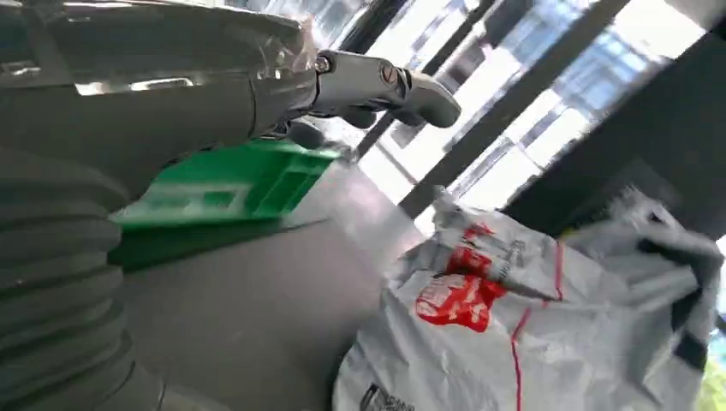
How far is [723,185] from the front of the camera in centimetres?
24.8

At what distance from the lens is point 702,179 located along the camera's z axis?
253 mm

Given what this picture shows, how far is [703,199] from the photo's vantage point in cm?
25.3

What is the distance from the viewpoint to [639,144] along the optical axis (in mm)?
264

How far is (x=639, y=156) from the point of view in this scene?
26.5 cm

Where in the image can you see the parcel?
(531, 325)
